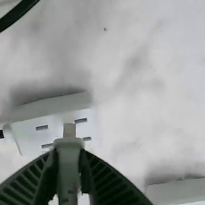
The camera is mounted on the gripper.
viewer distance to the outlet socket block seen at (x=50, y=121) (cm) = 15.5
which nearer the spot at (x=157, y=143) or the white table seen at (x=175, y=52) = white table seen at (x=175, y=52)
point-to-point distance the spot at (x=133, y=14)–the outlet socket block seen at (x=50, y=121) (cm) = 7.2
